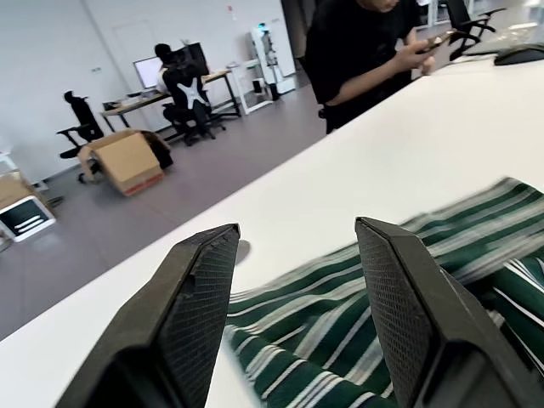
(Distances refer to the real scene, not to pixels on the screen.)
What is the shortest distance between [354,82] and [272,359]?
1003mm

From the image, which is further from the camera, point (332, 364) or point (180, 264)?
point (332, 364)

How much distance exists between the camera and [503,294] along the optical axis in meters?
0.17

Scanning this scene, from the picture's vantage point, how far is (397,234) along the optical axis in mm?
74

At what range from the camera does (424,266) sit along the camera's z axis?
0.204ft

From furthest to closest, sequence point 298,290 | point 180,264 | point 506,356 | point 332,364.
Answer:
point 298,290
point 332,364
point 180,264
point 506,356

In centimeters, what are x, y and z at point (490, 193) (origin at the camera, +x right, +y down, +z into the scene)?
(22.5, -2.3, 27.5)

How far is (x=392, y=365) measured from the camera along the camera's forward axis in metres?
0.07

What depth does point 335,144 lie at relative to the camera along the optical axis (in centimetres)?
52.3

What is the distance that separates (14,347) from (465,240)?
1.653 feet

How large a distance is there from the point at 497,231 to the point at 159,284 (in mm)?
274

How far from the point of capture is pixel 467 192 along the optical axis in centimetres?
29.0

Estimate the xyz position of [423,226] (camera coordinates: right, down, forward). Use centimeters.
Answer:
(14.6, 1.1, 26.1)

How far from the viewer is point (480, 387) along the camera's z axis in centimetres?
4.8

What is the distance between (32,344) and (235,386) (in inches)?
11.09

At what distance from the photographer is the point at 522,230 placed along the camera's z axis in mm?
218

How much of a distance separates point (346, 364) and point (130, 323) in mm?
169

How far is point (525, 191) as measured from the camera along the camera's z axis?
10.14 inches

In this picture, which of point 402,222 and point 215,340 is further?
point 402,222

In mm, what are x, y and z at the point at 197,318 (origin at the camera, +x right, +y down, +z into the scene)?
(-21, 26, 66)

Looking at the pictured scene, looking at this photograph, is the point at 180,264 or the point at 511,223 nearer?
the point at 180,264

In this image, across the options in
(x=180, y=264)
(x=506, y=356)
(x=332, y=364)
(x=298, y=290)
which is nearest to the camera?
(x=506, y=356)

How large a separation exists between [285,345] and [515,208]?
25.0 centimetres
